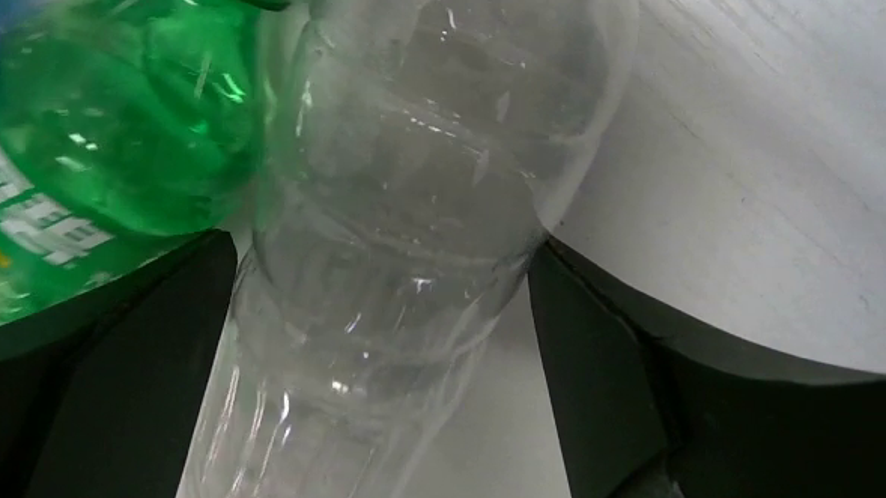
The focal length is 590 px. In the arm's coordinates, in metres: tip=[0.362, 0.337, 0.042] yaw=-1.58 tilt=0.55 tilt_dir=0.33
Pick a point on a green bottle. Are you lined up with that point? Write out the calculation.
Green bottle: at (104, 142)
Spot straight below the gripper: (380, 246)
Offset right in the image: about -0.049 m
Offset up in the image: about 0.033 m
Image right, in the arm's axes = (cos(yaw), sin(yaw)) = (cos(-1.58), sin(-1.58)) = (-0.009, -1.000)
Image up, in the arm's axes = (-sin(yaw), cos(yaw)) = (1.000, -0.009)
Move = offset right * image right + offset up * image up = -0.049 * (-0.009, -1.000) + 0.033 * (1.000, -0.009) = (0.033, 0.049) m
Target = tip + move = (0.362, 0.337) + (0.033, 0.049) = (0.395, 0.386) m
Length of the move = sqrt(0.033^2 + 0.049^2) = 0.059 m
Lined up (within 0.02 m)? 0.059 >= 0.02, so no
